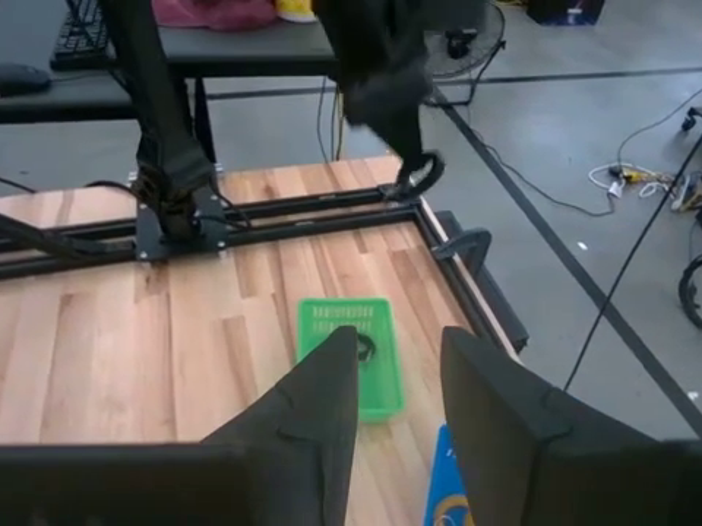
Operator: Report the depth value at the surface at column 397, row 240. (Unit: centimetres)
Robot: 75.7cm
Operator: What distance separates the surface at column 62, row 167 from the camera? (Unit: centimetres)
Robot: 208.4cm
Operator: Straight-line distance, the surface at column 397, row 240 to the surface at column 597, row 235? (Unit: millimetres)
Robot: 1718mm
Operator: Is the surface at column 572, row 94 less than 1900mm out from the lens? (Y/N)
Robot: N
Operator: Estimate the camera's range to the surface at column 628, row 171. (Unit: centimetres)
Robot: 247.2cm
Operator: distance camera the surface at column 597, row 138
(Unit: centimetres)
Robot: 272.3cm
